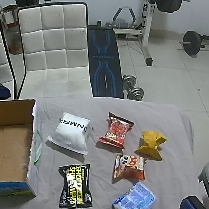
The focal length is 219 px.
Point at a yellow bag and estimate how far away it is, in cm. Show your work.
Position in the image: (151, 145)
Endpoints: (148, 156), (157, 132)
Span in the image = √((157 - 148)² + (156 - 132)²) = 26 px
Physical span ≈ 7.6 cm
Distance = focal length × physical span / span in the image = 219 × 7.6 / 26 = 64.0 cm
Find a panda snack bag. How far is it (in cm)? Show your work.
Position in the image: (128, 167)
Endpoints: (113, 168), (143, 167)
Span in the image = √((143 - 113)² + (168 - 167)²) = 30 px
Physical span ≈ 8.2 cm
Distance = focal length × physical span / span in the image = 219 × 8.2 / 30 = 59.9 cm
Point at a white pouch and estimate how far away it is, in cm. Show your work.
Position in the image: (71, 132)
Endpoints: (65, 148), (77, 116)
Span in the image = √((77 - 65)² + (148 - 116)²) = 34 px
Physical span ≈ 10.3 cm
Distance = focal length × physical span / span in the image = 219 × 10.3 / 34 = 66.3 cm
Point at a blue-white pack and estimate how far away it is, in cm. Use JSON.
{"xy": [134, 201], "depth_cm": 52.9}
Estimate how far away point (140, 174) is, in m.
0.568
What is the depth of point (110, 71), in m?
1.724
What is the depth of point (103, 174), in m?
0.600
